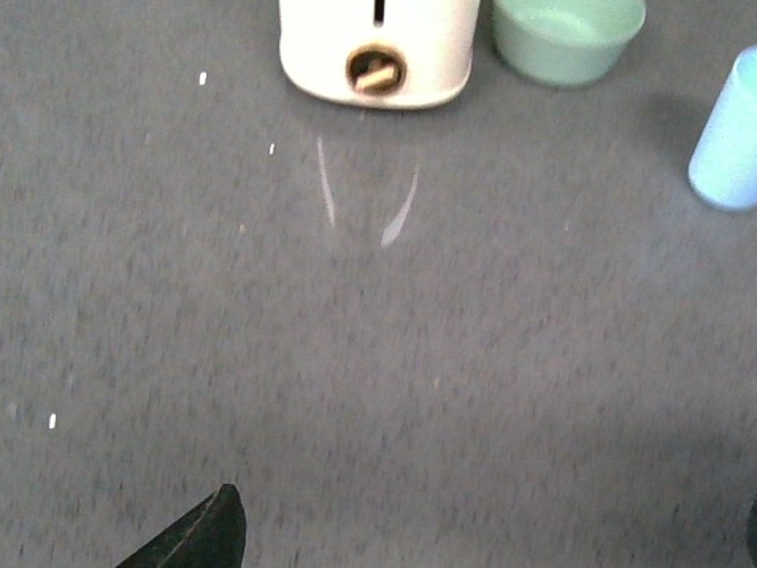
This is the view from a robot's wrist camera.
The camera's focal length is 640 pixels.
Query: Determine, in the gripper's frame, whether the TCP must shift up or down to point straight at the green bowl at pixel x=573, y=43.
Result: up
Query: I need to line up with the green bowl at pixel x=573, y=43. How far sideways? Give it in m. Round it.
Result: 0.09 right
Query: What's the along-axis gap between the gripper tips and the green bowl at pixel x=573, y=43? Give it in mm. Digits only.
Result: 428
